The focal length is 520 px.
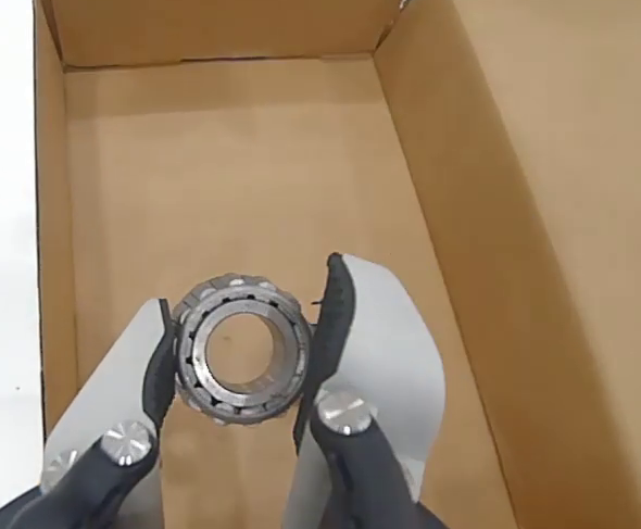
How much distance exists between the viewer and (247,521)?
0.715 feet

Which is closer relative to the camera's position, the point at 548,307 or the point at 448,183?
the point at 548,307

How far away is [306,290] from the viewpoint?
0.272 metres

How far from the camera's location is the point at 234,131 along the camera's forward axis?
0.993 ft

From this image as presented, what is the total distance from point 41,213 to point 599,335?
0.232m

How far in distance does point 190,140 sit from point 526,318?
19.6 centimetres

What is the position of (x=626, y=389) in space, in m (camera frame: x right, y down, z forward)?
(0.116, 0.048, 0.215)

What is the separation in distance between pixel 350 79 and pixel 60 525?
31.7 centimetres

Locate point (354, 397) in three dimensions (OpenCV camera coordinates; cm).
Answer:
(0.5, 2.2, 8.8)

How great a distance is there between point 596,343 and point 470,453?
7.6 cm

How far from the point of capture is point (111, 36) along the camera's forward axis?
286mm

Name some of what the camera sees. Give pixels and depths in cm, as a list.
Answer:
- box (214,181): 28.6 cm
- bearing (246,359): 24.8 cm

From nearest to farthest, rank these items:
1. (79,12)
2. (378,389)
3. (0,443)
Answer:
(378,389) → (0,443) → (79,12)

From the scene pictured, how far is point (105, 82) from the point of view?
29.8 cm

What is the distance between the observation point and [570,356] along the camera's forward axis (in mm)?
228

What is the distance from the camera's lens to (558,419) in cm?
23.0

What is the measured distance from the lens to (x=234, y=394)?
0.118 meters

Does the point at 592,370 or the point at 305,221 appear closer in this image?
the point at 592,370
